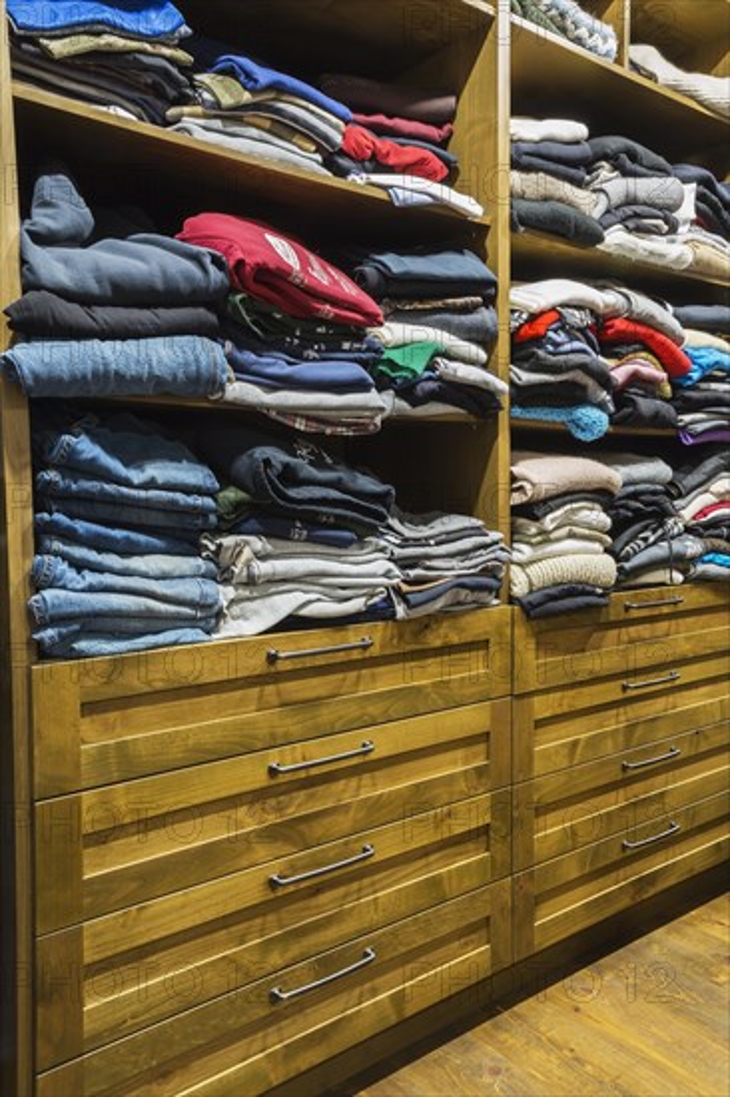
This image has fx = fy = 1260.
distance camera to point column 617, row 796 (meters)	2.66
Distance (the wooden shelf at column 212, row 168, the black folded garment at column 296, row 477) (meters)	0.52
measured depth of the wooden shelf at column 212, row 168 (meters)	2.04
